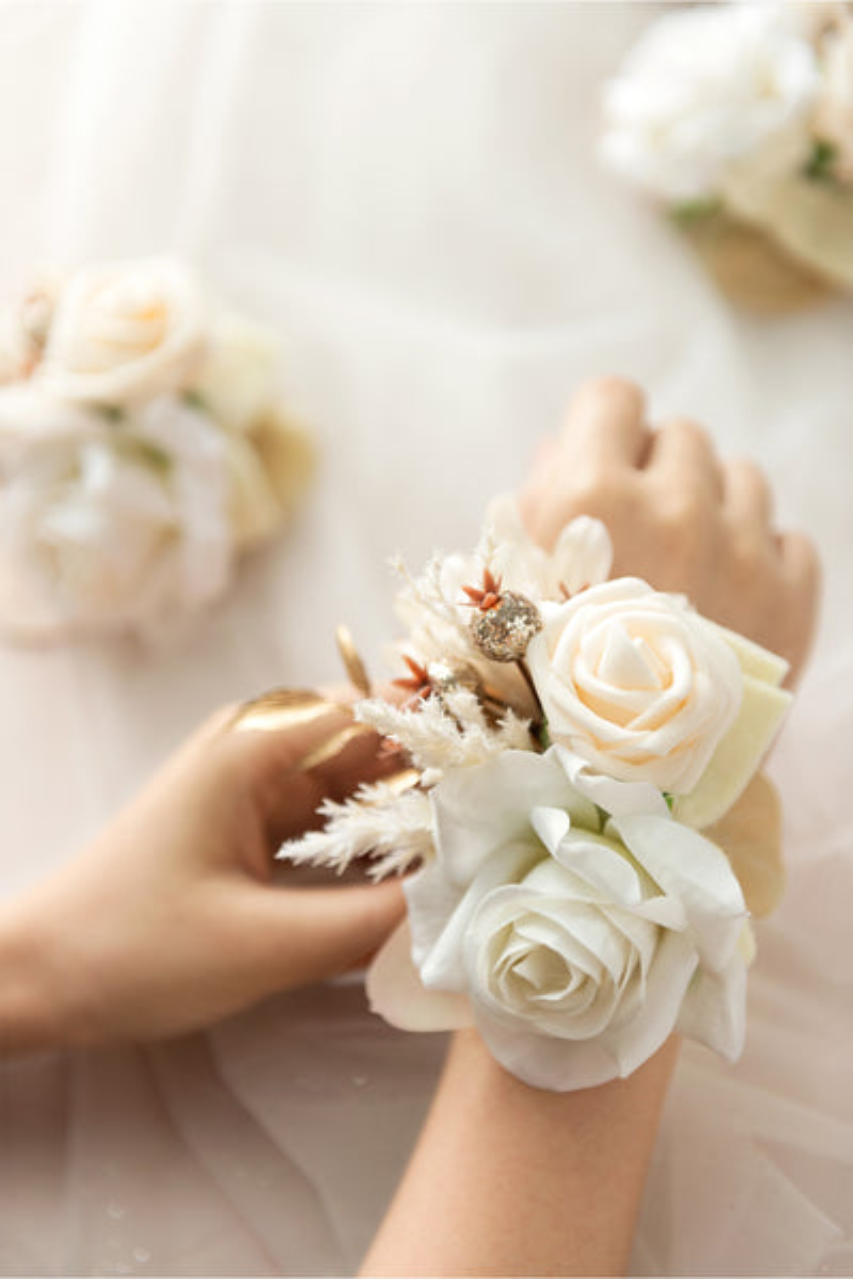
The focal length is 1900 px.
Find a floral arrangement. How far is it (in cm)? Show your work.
Location: (566, 811)
Edges: (510, 499), (587, 1083)
Apparent span = sqrt((587 - 510)^2 + (1083 - 499)^2) = 589 px
True span ≈ 13.5 cm
Distance from the camera = focal length * true span / apparent span = 1900 * 13.5 / 589 = 43.5 cm
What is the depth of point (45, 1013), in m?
0.56
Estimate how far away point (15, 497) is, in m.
0.65
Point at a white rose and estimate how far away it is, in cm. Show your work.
Location: (564, 930)
Edges: (406, 887), (743, 981)
Apparent span = sqrt((743 - 406)^2 + (981 - 887)^2) = 350 px
True span ≈ 8.0 cm
Distance from the camera = focal length * true span / apparent span = 1900 * 8.0 / 350 = 43.4 cm
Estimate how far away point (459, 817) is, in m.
0.44
